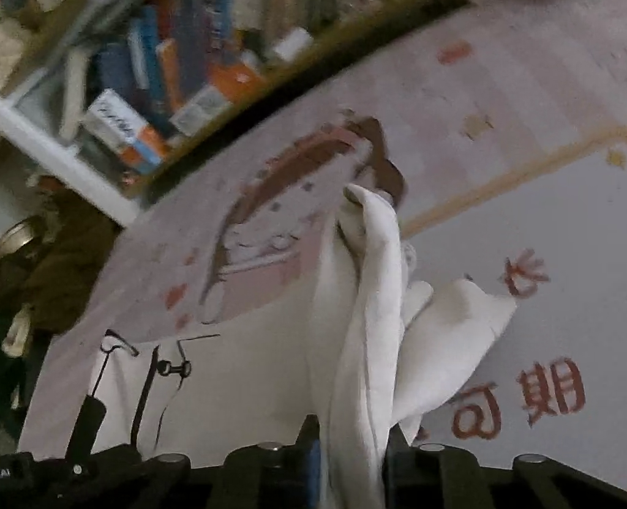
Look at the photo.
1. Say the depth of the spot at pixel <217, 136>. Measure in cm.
approx. 66 centimetres
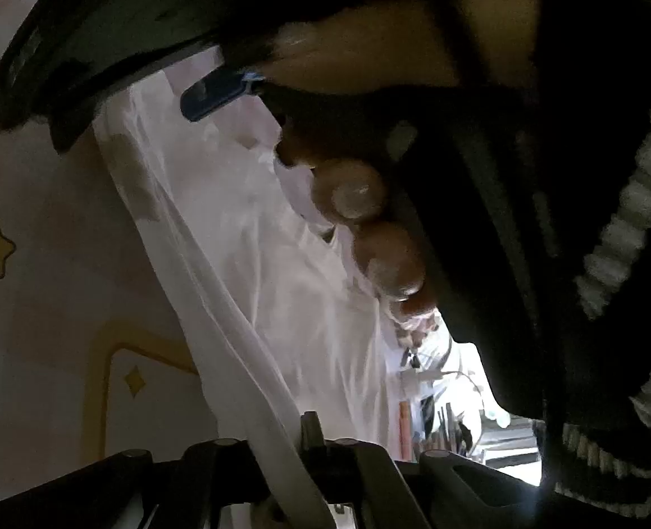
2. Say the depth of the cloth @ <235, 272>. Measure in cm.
approx. 30 centimetres
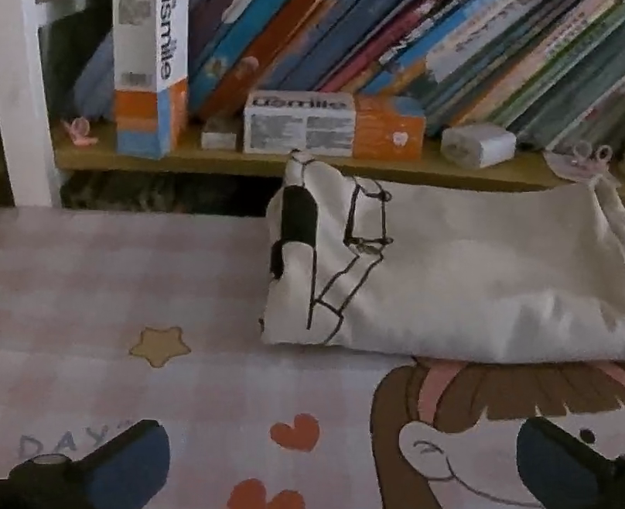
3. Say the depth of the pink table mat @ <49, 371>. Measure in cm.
approx. 29 centimetres
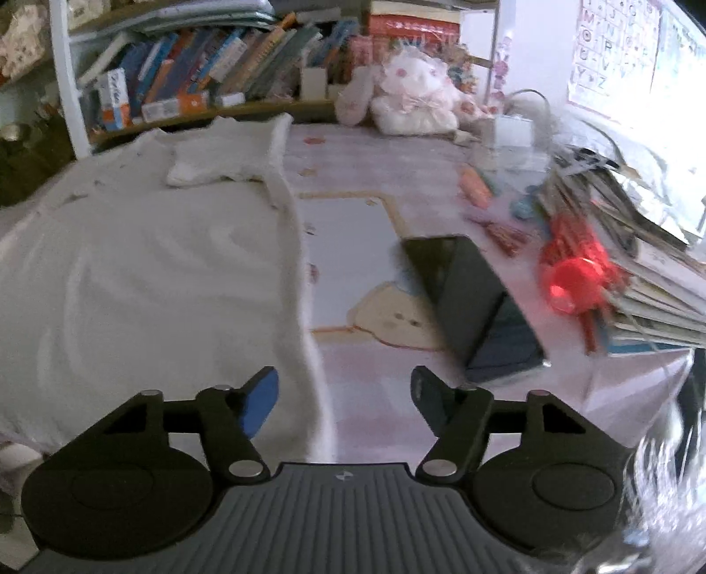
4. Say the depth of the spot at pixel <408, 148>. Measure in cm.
approx. 49 centimetres
